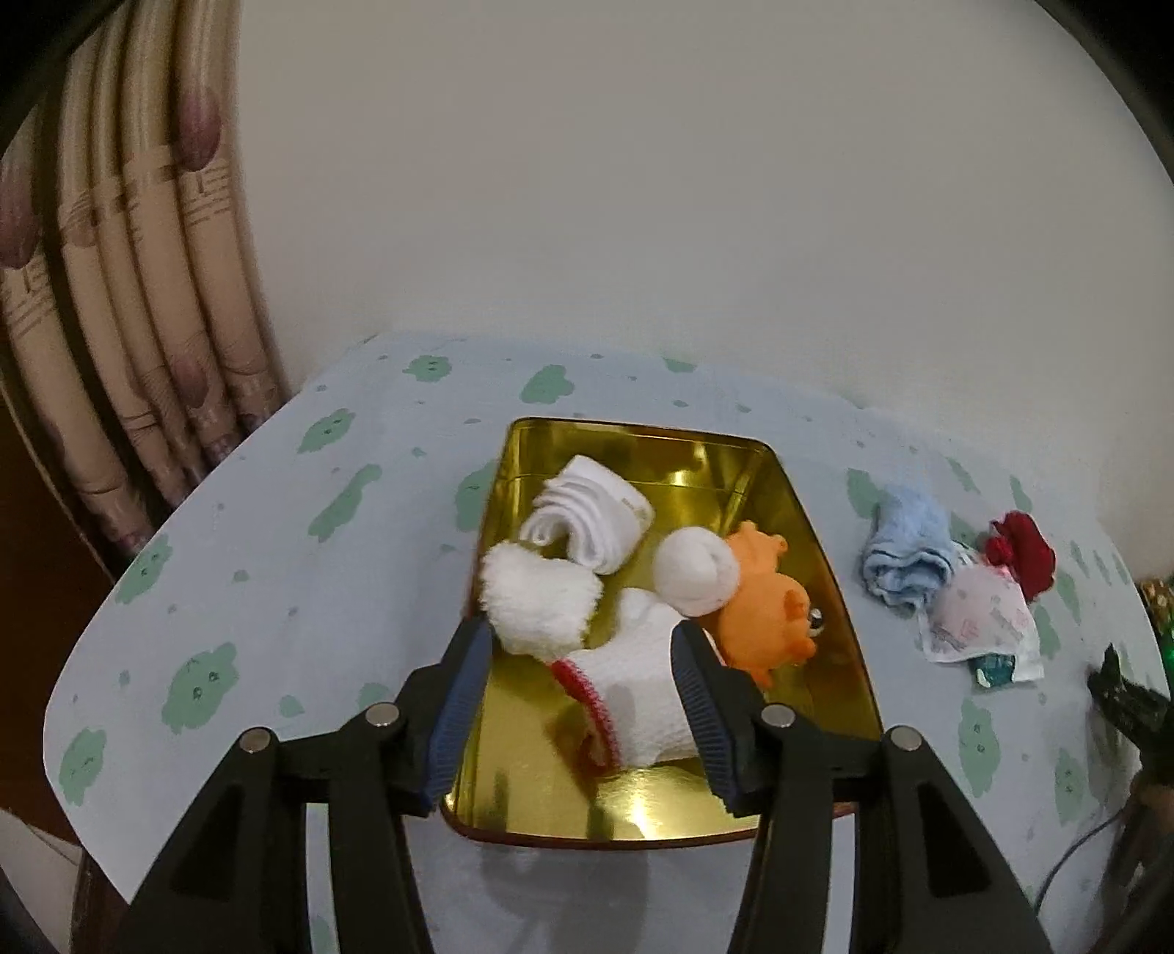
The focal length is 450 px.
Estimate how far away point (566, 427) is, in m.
0.290
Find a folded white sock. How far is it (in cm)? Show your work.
Pixel: (595, 518)
Opposite edges: (541, 490), (636, 547)
Size in the image = √((636 − 541)² + (547 − 490)²) = 111 px
Actual size ≈ 5.9 cm
Depth = focal length × actual size / size in the image = 450 × 5.9 / 111 = 23.9 cm
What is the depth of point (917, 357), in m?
0.386
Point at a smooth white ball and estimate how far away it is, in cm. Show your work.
Pixel: (694, 573)
Opposite edges: (658, 546), (732, 597)
Size in the image = √((732 − 658)² + (597 − 546)²) = 90 px
Actual size ≈ 4.4 cm
Depth = focal length × actual size / size in the image = 450 × 4.4 / 90 = 22.0 cm
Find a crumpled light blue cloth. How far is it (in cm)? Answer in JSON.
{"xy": [907, 562], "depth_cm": 24.2}
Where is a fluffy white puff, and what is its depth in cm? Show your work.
Pixel: (540, 606)
Opposite edges: (479, 586), (588, 623)
Size in the image = √((588 − 479)² + (623 − 586)²) = 115 px
Actual size ≈ 5.0 cm
Depth = focal length × actual size / size in the image = 450 × 5.0 / 115 = 19.6 cm
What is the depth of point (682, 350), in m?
0.467
